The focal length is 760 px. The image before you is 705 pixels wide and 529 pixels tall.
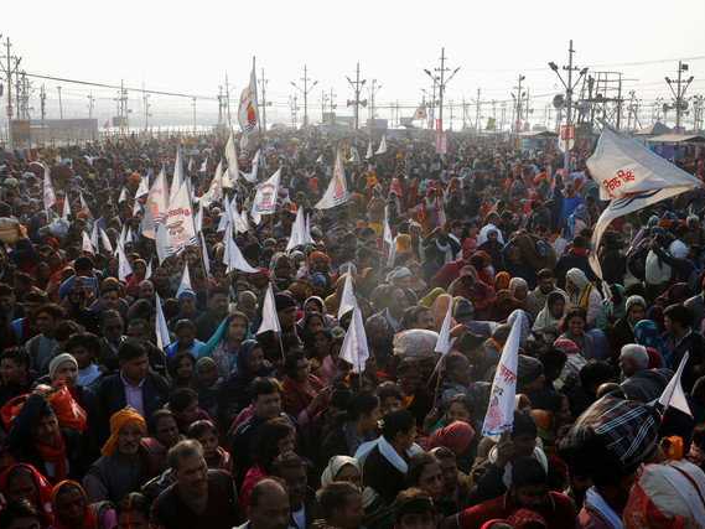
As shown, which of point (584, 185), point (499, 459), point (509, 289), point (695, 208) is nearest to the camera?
point (499, 459)

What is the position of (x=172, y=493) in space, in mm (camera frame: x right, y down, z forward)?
(-872, 1113, 3696)

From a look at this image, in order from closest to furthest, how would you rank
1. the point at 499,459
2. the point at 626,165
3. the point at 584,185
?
the point at 499,459
the point at 626,165
the point at 584,185

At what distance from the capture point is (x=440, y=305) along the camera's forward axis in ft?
22.6

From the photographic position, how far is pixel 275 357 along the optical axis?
6125mm

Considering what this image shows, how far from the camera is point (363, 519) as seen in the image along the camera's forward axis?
3609 millimetres

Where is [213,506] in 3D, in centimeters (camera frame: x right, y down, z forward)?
(-68, 119, 375)

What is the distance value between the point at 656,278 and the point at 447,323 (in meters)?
4.67

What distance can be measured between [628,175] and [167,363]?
12.5 feet

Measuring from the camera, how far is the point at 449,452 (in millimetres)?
3997

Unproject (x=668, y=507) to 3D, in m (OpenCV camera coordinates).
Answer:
(1.03, 0.79, 2.47)

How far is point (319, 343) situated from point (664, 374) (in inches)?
100

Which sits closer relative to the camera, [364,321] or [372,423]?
[372,423]

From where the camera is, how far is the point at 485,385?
15.5 ft

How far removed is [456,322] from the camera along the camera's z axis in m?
6.65

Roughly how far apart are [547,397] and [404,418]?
129cm

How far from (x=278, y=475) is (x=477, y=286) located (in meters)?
4.17

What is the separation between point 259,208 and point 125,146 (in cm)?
3439

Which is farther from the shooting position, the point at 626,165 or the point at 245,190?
the point at 245,190

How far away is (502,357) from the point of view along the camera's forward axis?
4.09 meters

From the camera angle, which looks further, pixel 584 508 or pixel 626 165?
pixel 626 165

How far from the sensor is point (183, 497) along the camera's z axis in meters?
3.69

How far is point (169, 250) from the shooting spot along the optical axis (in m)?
8.34
